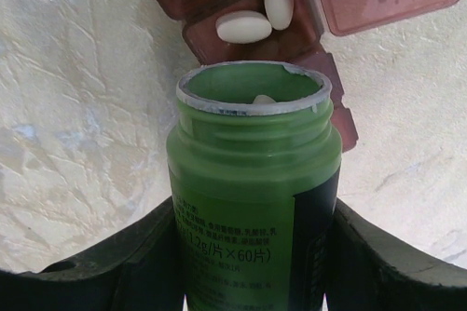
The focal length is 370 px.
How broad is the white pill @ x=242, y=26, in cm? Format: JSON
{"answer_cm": 1.0}

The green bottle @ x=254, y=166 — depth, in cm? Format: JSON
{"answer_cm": 8.5}

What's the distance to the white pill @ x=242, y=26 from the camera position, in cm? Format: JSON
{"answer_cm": 11.4}

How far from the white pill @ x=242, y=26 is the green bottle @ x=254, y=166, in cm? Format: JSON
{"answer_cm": 5.1}

